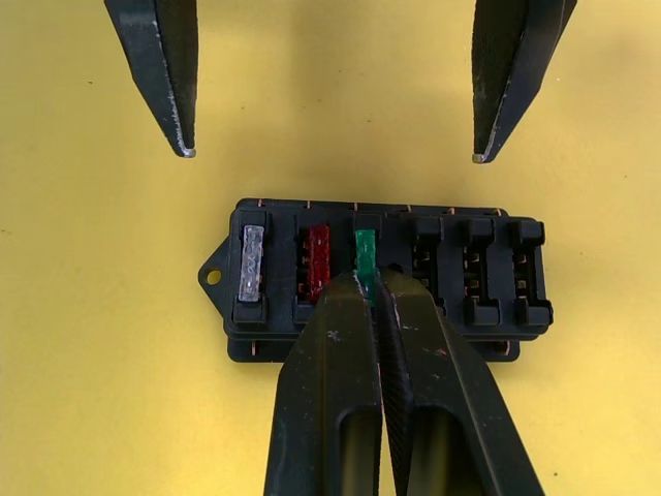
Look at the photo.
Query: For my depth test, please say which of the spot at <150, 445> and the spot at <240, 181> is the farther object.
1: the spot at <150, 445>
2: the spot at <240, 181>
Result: 2
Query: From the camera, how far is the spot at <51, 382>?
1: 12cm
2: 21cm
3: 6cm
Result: 1
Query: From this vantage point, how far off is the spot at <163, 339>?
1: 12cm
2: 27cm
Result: 1
